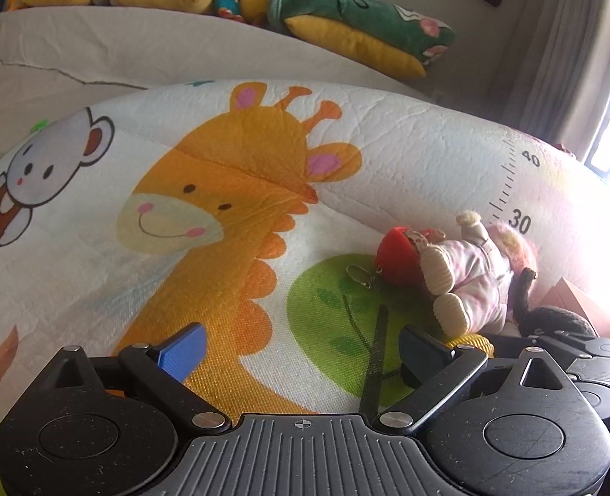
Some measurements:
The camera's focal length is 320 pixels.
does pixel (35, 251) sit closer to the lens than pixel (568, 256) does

Yes

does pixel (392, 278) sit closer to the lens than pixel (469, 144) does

Yes

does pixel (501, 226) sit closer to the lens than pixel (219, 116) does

Yes

